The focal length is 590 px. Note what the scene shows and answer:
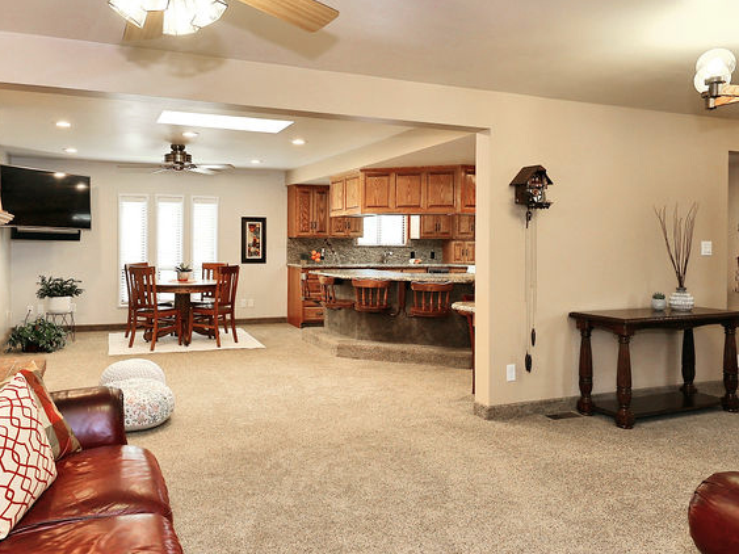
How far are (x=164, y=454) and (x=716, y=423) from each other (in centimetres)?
386

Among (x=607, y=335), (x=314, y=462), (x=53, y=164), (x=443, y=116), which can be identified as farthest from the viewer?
(x=53, y=164)

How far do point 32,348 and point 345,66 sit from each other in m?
5.23

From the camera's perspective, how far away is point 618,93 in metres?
4.49

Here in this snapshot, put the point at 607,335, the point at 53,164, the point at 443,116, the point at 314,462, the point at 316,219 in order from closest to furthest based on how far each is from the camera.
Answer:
the point at 314,462 → the point at 443,116 → the point at 607,335 → the point at 53,164 → the point at 316,219

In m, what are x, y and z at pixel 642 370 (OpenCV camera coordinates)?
(2.23, 0.78, 5.17)

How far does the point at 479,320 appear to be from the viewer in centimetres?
460

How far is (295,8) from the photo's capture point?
2.01 meters

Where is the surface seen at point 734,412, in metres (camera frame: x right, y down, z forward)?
(2.75, 1.04, 4.84)

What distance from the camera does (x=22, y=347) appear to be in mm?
6480

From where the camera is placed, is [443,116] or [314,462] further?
[443,116]

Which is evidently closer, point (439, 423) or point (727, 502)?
point (727, 502)

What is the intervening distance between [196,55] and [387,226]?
21.4 ft

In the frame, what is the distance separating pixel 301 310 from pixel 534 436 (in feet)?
17.1

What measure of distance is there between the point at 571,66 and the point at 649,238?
200 cm

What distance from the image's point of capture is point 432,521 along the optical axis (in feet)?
9.08

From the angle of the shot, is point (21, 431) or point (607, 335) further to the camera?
point (607, 335)

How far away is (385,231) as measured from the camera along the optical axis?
9639 millimetres

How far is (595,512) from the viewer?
294cm

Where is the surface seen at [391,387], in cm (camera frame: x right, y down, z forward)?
(17, 98, 528)

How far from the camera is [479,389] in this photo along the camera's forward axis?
180 inches

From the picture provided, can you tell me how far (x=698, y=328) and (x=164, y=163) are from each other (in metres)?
5.90

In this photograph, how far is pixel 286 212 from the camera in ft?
30.3
